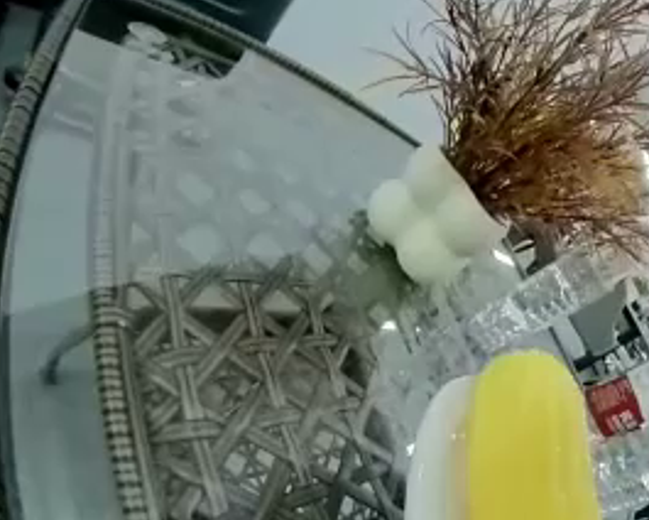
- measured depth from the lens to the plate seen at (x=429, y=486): 9.5 cm
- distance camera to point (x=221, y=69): 33.2 cm
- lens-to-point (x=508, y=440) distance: 10.6 cm
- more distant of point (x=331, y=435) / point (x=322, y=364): point (x=322, y=364)
